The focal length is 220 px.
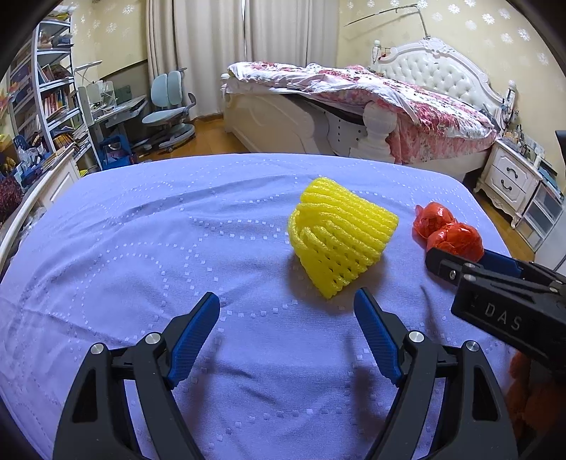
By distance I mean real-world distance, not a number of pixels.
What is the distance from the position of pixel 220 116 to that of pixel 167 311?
108.58 inches

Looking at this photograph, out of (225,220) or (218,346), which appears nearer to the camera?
(218,346)

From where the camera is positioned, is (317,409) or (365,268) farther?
(365,268)

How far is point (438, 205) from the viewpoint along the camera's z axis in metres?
0.16

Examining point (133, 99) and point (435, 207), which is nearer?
point (435, 207)

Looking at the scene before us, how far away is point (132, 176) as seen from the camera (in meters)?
0.27

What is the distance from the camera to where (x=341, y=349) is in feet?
0.38

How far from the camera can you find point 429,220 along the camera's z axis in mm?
161

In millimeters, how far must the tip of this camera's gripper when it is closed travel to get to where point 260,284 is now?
24

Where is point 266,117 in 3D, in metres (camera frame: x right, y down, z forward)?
(-0.099, -0.684, 1.085)

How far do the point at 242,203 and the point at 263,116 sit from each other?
113.1cm

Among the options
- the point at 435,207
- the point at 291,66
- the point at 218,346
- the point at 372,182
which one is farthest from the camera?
the point at 291,66

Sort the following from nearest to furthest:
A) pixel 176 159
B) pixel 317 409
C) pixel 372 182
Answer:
pixel 317 409
pixel 372 182
pixel 176 159

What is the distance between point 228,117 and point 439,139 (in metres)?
1.79

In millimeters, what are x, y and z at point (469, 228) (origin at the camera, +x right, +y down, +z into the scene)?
(149, -9, 126)

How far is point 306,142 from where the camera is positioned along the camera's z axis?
79.4cm

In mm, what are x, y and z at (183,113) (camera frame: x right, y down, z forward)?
(-970, -1213, 1670)

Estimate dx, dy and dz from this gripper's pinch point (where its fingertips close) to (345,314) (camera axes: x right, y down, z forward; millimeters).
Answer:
(40, 14, 1)

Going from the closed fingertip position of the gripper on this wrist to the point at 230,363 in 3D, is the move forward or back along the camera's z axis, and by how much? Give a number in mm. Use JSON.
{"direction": "back", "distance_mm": 21}

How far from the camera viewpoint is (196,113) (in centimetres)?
217.4

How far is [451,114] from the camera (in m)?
0.63

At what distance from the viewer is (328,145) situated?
75.7 centimetres

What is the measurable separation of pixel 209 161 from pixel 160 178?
74 mm

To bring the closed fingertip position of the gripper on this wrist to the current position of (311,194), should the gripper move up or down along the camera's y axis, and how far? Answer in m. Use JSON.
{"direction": "up", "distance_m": 0.062}

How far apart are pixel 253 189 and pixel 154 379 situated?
202 millimetres

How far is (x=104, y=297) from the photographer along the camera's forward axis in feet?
0.43

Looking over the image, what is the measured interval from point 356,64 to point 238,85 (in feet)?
7.23
